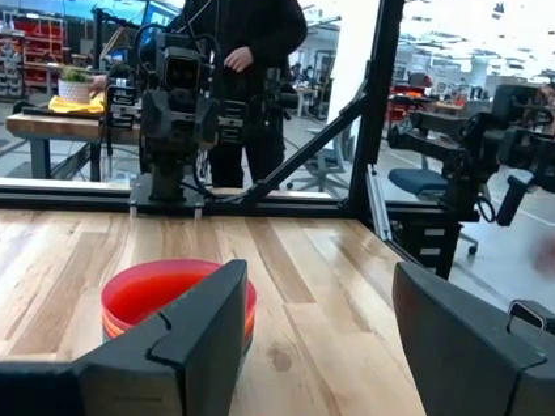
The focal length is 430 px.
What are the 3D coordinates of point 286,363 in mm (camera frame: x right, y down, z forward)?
(8, 144, 391)

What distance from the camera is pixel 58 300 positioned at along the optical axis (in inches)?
17.63

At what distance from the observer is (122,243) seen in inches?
23.92

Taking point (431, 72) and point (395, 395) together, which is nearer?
point (395, 395)

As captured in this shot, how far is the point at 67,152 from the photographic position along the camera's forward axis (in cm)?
203.7

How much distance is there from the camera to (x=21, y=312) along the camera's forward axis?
41.6 cm

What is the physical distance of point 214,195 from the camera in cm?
78.1

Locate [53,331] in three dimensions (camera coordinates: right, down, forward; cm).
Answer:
(-20.7, 11.4, 39.4)

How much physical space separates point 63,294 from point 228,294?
443 mm

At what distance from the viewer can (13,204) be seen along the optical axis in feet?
2.27

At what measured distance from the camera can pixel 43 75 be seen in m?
4.38

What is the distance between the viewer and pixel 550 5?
14.559 ft

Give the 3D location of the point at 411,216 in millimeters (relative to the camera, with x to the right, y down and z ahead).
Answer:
(274, 18, 858)

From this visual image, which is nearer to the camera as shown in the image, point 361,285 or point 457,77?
point 361,285

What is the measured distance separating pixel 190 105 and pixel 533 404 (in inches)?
22.46

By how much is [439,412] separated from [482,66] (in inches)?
209.51

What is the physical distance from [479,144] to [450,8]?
4.51 meters

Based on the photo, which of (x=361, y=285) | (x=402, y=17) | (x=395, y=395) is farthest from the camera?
(x=402, y=17)

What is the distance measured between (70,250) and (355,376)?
403mm

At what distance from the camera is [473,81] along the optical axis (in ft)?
15.29

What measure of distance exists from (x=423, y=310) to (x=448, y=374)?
0.044 ft

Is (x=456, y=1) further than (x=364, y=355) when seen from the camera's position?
Yes

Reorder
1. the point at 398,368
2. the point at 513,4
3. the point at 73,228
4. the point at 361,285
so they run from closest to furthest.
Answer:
the point at 398,368, the point at 361,285, the point at 73,228, the point at 513,4
